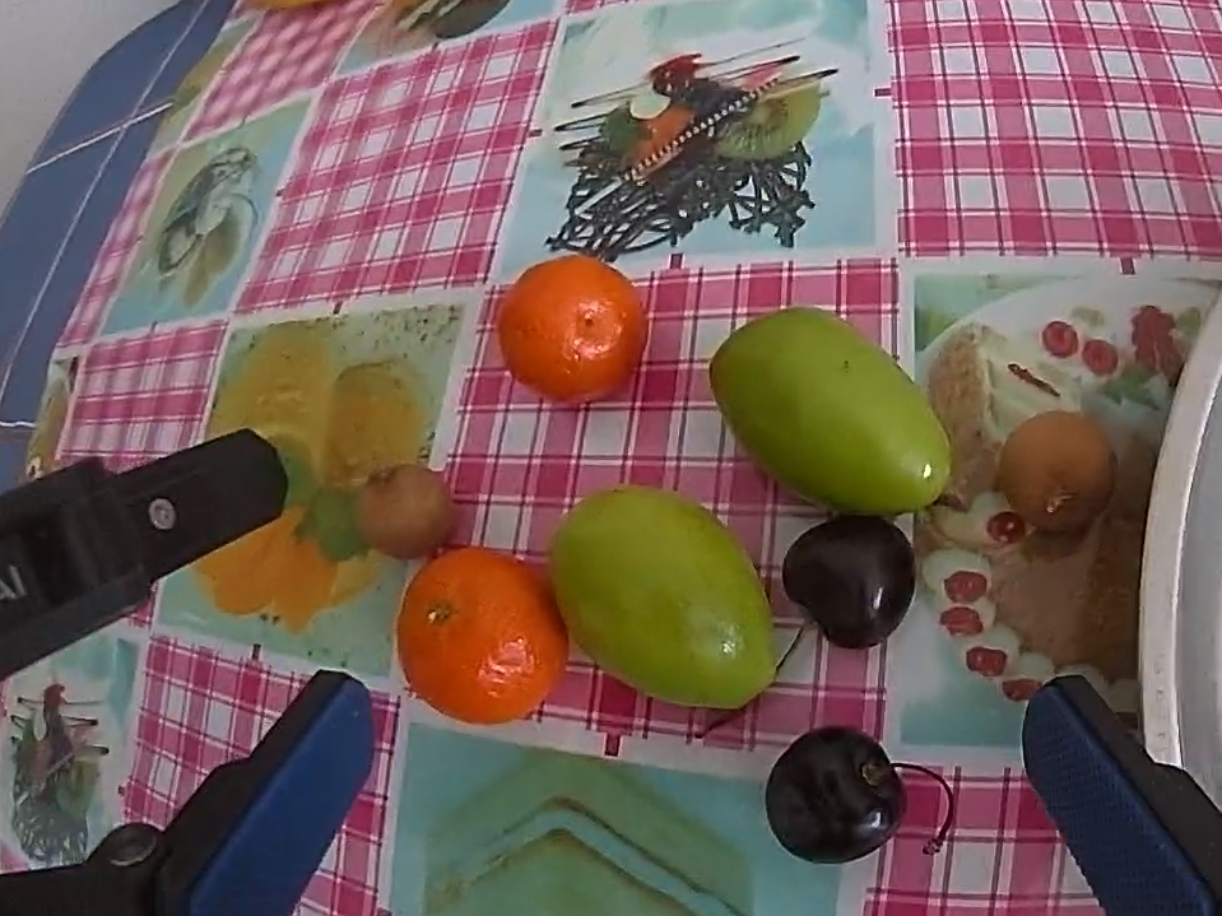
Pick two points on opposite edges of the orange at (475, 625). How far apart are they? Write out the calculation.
Real size ≈ 3.9 cm
Opposite edges: (451, 551), (507, 720)
Size in the image = √((507 - 451)² + (720 - 551)²) = 178 px
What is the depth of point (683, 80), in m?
0.242
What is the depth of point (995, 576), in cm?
16.2
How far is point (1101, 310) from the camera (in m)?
0.175
